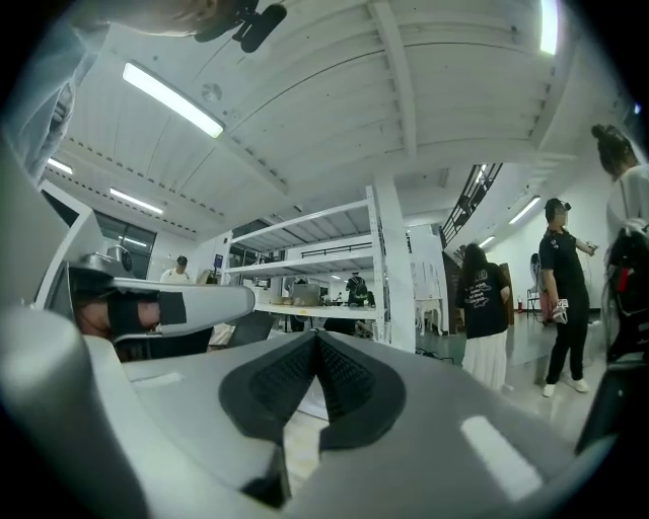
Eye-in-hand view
Can you tell how far the spot at (397, 129) is from the camera, in metres? Tell me briefly.

1.3 m or so.

Estimate the true distance between the spot at (193, 217) and the spot at (381, 139). Use metres. Answer in a sentence.

They're about 4.3 m apart.

Depth estimate for the spot at (381, 139), please. Use metres. Answer in a sentence.

I'd estimate 1.5 m.

Which lies at the greater depth: the spot at (343, 127) or the spot at (193, 217)? Answer in a sentence.

The farther one is the spot at (193, 217).

